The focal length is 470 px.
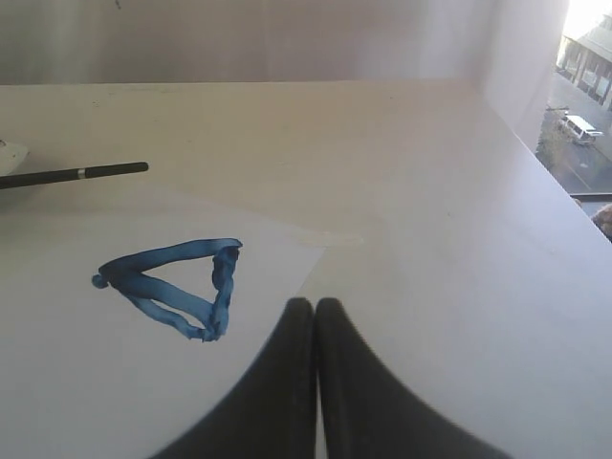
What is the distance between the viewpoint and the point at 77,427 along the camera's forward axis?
267mm

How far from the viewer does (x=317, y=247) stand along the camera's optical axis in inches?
15.64

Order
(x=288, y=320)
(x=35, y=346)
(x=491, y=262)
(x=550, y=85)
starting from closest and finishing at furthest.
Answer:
(x=288, y=320), (x=35, y=346), (x=491, y=262), (x=550, y=85)

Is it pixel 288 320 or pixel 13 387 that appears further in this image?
pixel 13 387

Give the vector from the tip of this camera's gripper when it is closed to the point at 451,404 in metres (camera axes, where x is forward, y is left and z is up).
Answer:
(0.158, -0.084, -0.081)

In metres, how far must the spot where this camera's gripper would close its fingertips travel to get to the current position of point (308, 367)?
0.027

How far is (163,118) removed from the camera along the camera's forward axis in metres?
0.617

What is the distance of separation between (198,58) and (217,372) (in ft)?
1.974

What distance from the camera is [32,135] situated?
0.575 meters

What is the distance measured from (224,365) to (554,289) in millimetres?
248

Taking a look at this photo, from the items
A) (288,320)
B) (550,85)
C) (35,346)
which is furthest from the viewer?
(550,85)

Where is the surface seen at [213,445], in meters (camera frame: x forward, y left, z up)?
(0.063, 0.012, -0.031)

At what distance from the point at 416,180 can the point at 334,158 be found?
0.096 m

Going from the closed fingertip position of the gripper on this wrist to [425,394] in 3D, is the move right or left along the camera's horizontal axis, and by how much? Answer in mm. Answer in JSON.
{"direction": "right", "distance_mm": 70}

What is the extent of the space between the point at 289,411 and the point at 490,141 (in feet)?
1.798

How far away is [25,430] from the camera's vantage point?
266 mm

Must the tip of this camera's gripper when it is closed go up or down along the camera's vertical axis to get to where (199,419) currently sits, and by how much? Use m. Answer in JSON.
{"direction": "down", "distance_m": 0.086}

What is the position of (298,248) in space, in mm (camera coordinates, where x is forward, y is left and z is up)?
(396, 5, -33)

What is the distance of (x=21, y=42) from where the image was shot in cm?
75.5

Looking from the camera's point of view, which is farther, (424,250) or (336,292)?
(424,250)

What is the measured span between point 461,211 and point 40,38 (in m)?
0.699

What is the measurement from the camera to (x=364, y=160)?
524 millimetres

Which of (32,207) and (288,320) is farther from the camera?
(32,207)

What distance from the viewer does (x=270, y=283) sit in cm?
36.2

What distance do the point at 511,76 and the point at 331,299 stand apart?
2.011 ft

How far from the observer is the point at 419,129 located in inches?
23.18

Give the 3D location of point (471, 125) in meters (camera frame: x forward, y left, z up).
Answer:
(0.596, -0.210, 0.105)
